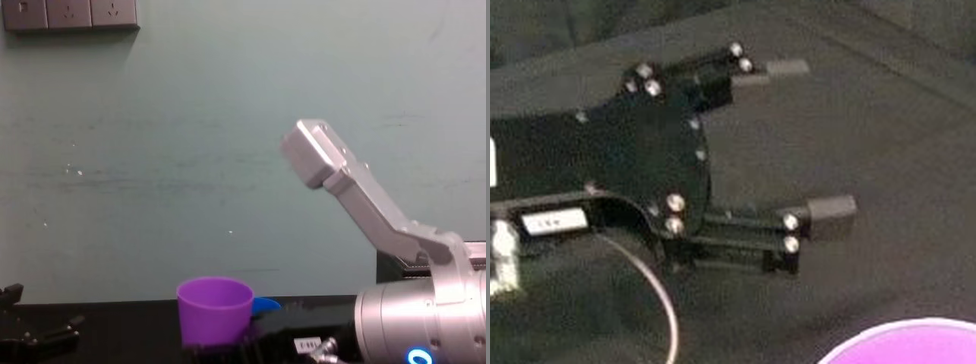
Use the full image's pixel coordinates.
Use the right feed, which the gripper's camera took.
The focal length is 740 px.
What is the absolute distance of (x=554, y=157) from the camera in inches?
11.58

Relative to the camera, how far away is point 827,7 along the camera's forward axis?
2.478ft

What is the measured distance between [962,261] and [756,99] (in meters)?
0.253

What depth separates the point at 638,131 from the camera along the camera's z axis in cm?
30.3

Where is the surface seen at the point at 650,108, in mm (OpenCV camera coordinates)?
(-31, -28, 310)

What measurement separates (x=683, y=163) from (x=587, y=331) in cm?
14.8

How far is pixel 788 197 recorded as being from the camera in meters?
0.484

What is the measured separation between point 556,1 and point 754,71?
0.424 meters

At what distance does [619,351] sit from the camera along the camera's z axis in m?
0.382

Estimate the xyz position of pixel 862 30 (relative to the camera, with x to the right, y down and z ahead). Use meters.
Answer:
(0.121, -0.139, 0.697)

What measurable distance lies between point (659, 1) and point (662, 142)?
0.476 metres

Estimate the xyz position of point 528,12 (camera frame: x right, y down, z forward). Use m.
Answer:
(-0.171, -0.143, 0.710)

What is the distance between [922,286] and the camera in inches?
15.32

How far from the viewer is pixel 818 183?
0.492 metres

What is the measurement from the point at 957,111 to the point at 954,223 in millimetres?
143

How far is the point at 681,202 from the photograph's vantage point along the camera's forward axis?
11.10 inches

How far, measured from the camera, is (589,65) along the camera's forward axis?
69.9cm
